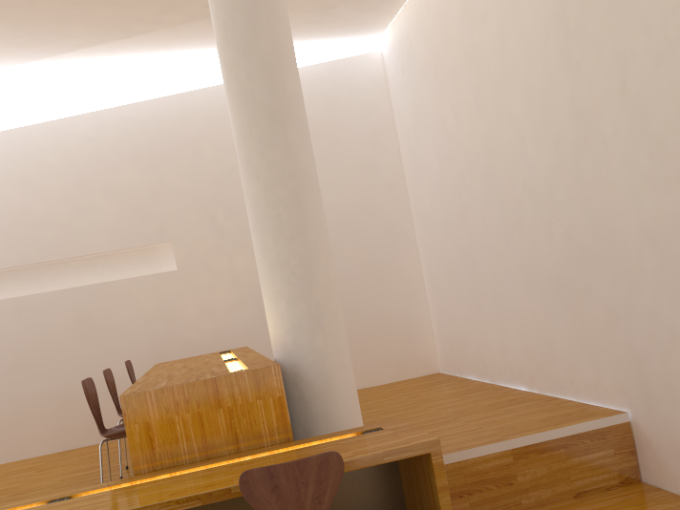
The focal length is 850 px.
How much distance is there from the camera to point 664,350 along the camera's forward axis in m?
3.95

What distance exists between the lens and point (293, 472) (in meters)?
3.08

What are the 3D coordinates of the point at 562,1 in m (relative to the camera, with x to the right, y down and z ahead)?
(1.16, -1.32, 4.42)

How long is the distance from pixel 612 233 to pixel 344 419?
1.74 meters

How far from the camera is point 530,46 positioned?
4.89m

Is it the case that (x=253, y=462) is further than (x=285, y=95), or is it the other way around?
(x=285, y=95)

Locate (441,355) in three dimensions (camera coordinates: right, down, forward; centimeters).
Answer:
(95, 95, 787)

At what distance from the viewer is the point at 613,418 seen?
437cm

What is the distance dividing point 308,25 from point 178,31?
111 centimetres

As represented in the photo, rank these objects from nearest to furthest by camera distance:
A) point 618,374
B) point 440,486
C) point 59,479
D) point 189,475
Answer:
1. point 440,486
2. point 189,475
3. point 618,374
4. point 59,479

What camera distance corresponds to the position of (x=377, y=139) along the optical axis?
26.5ft

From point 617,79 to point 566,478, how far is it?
2023 millimetres

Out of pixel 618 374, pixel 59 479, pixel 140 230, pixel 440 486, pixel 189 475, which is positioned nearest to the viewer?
pixel 440 486

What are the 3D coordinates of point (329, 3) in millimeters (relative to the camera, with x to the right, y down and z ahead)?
(-74, -1997, 6847)

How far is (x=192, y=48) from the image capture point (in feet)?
24.6

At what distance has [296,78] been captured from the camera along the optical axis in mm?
4793

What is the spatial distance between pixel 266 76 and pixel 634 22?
1.93 m

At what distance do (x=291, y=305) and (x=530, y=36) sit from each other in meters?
2.06

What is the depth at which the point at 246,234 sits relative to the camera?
25.6ft

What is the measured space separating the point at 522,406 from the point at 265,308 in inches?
68.7

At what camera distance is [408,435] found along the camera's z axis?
3.66m

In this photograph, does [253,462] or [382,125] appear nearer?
[253,462]

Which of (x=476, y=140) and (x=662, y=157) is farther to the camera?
(x=476, y=140)
